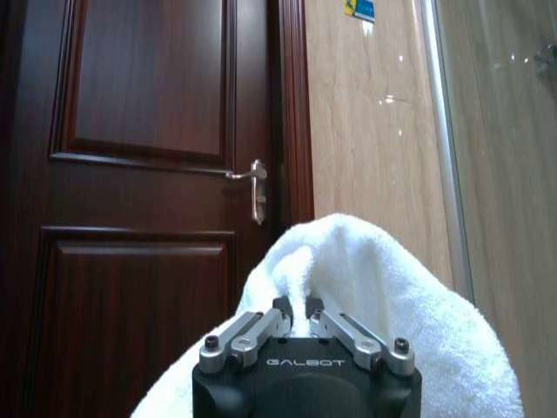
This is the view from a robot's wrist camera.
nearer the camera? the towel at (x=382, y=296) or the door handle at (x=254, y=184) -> The towel, by the look of it.
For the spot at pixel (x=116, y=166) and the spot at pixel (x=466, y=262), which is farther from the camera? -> The spot at pixel (x=466, y=262) is further.
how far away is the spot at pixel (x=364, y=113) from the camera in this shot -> 90.0 cm or so.
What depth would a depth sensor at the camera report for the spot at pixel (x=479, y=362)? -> Approximately 16.2 cm.
